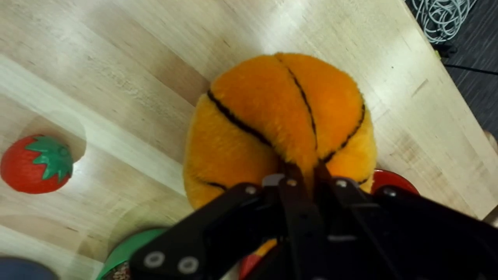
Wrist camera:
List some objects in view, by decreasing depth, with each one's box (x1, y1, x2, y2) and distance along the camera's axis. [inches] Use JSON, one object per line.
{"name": "coiled white cable", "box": [411, 0, 477, 43], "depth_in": 51.6}
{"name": "red plastic strawberry", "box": [0, 135, 73, 194], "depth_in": 7.9}

